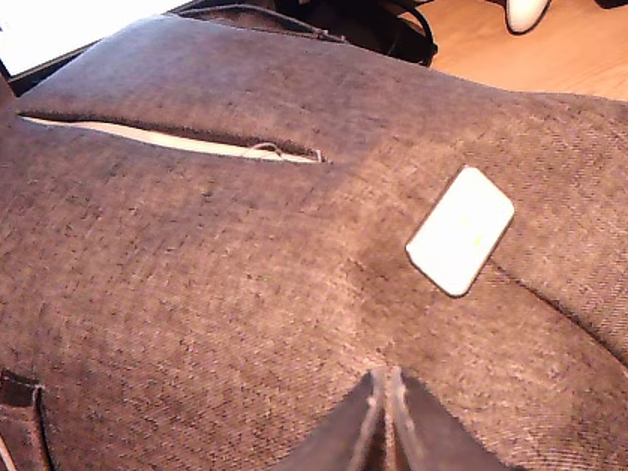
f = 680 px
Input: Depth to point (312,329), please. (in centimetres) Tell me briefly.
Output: About 21.8cm from the camera.
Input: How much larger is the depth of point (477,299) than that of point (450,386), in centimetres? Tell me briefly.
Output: Around 3.3cm deeper.
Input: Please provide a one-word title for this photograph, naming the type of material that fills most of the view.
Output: Fabric
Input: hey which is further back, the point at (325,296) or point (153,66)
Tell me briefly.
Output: It's point (153,66).
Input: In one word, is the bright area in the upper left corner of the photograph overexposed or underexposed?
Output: Overexposed
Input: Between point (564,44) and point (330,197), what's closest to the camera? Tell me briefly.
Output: Point (330,197) is the nearer one.
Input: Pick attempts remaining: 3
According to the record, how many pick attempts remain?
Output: 3 pick attempts
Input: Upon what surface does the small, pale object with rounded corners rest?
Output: Dark woven cloth
